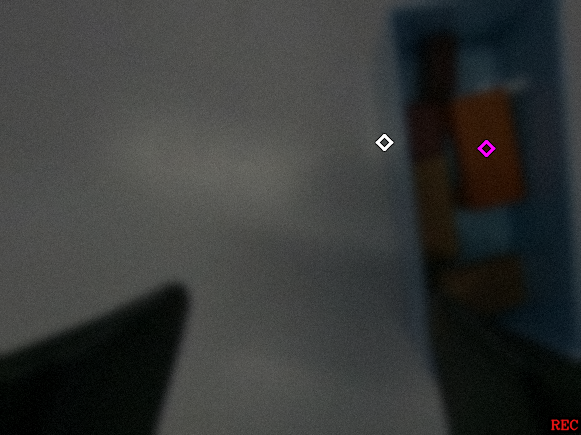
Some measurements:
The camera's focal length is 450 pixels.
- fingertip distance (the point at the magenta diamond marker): 145 mm
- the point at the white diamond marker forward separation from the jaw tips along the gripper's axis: 133 mm
